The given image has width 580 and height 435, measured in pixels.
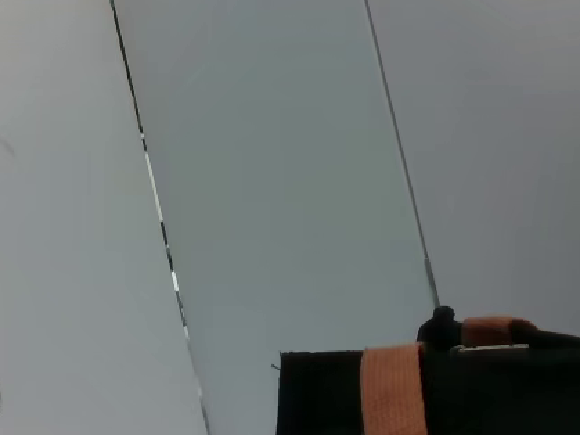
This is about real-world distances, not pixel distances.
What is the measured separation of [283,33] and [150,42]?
0.225m

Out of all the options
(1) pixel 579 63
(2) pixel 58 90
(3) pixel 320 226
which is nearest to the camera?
(1) pixel 579 63

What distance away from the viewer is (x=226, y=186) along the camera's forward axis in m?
0.885

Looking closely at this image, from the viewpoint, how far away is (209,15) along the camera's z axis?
851mm

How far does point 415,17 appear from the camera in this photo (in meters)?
0.651

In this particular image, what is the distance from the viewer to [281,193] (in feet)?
2.679

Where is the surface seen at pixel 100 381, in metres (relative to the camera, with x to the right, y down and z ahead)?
(-0.212, 0.183, 0.932)

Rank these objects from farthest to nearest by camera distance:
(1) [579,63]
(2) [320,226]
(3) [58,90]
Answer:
(3) [58,90], (2) [320,226], (1) [579,63]

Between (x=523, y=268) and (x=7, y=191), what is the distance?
550 mm

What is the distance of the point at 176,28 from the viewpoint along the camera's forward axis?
2.947 ft

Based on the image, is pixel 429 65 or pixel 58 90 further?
pixel 58 90

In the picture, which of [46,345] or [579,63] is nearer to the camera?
[579,63]

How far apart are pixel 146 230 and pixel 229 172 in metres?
0.163

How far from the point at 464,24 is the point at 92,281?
1.700 feet

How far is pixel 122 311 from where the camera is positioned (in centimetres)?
95.5

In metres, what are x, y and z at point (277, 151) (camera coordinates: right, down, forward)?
(-0.012, -0.064, 0.810)

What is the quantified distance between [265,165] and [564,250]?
1.095 ft

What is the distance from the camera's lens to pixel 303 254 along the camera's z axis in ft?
2.646

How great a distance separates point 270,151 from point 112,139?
24.1cm

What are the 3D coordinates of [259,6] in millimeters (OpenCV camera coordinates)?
(-29, -199, 792)

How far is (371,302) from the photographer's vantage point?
0.745 meters

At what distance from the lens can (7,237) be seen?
34.83 inches

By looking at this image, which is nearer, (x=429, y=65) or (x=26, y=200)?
(x=429, y=65)
